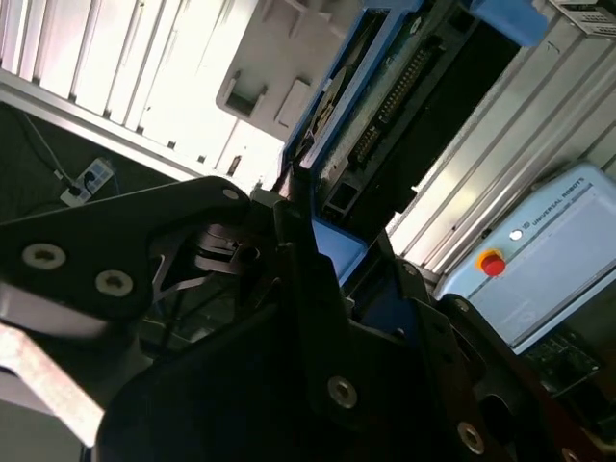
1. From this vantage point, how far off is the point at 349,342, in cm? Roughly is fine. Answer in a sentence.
Relative to the camera, the point at 349,342 sits at a depth of 8 centimetres.
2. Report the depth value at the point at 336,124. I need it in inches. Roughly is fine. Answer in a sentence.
In this image, the depth of the point at 336,124 is roughly 6 inches.
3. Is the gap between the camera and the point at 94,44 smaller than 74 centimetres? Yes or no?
Yes
